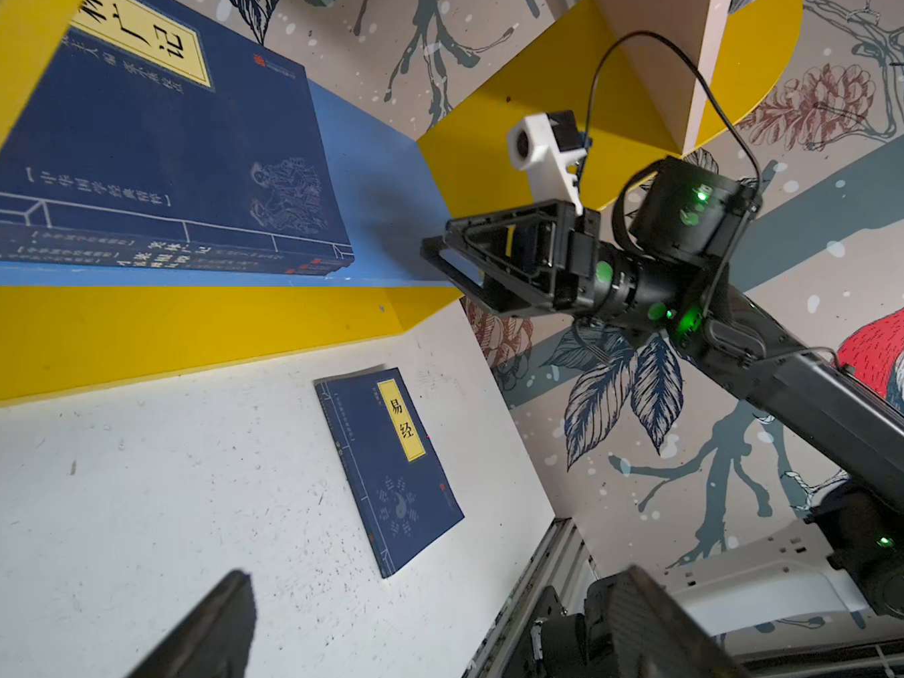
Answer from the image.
Compute the position of the yellow label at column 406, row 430 relative to the camera in cm. Axis convention: x forward, y right, z down.
[52.8, -3.1, 11.0]

